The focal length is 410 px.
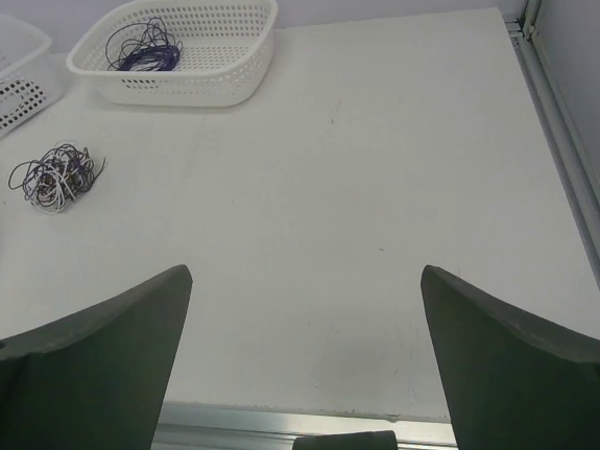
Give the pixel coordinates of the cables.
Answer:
(54, 175)

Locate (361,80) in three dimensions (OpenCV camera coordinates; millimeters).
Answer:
(108, -248, 692)

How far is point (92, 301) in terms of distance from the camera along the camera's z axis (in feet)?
1.681

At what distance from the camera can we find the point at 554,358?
0.067 meters

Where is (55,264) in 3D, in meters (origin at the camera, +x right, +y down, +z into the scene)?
(-0.332, 0.054, 0.558)

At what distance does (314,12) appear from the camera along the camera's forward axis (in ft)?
2.616

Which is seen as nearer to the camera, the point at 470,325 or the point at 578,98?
the point at 470,325

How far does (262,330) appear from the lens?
0.452m

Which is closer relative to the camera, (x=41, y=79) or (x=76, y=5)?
(x=41, y=79)

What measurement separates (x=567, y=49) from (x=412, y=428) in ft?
1.980

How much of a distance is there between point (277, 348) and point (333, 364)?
0.208 feet

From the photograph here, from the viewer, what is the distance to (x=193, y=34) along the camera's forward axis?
0.825 meters

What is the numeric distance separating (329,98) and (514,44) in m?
0.358

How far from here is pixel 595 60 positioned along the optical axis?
0.538m

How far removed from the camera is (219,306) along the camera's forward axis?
478mm

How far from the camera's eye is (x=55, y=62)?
89.5 centimetres

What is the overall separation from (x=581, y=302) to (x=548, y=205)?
131 millimetres

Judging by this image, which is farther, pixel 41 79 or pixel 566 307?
pixel 41 79
